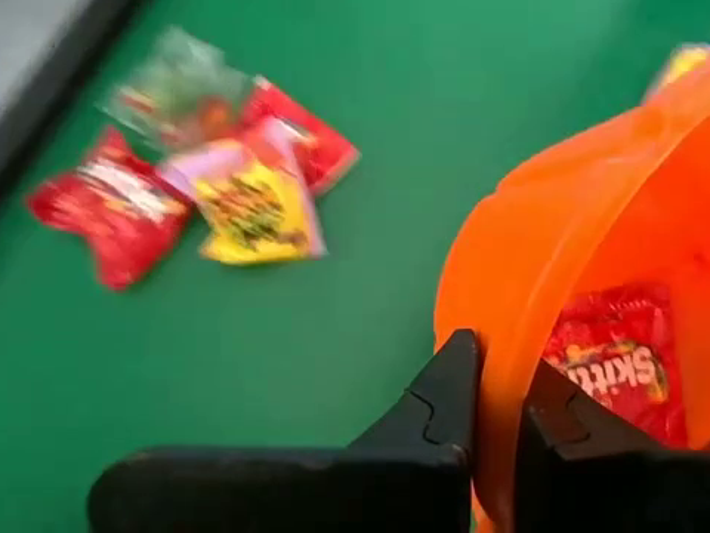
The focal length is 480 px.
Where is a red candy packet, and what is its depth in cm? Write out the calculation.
Pixel: (108, 202)
Endpoints: (85, 238), (154, 169)
Size in pixels = √((154 - 85)² + (238 - 169)²) = 98 px
Physical size ≈ 5.2 cm
Distance = focal length × physical size / size in pixels = 480 × 5.2 / 98 = 25.5 cm
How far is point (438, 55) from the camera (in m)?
0.319
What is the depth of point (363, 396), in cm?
26.1
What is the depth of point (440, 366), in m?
0.084
